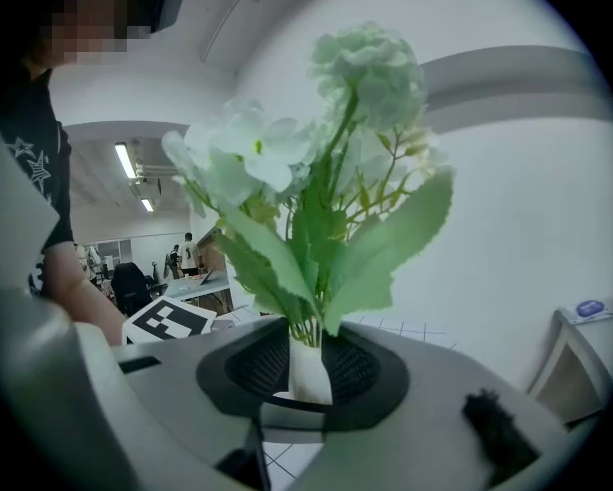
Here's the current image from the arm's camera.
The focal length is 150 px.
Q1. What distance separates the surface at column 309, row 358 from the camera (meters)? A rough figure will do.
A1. Roughly 0.32 meters

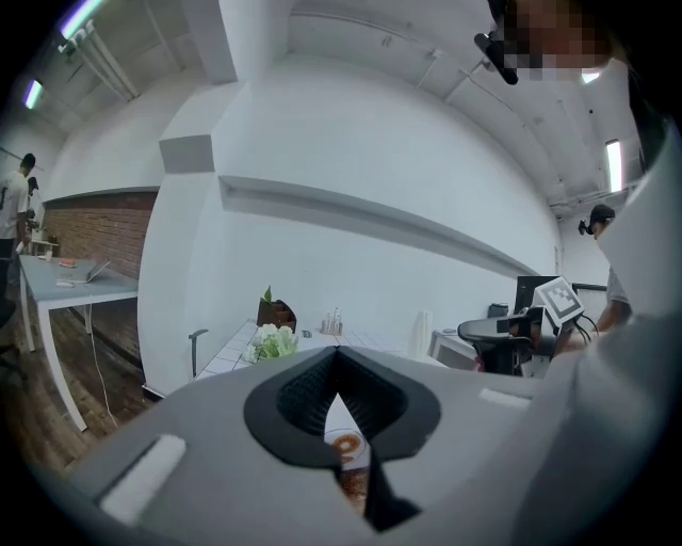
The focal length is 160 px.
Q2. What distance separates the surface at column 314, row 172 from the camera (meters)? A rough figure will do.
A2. Roughly 0.78 meters

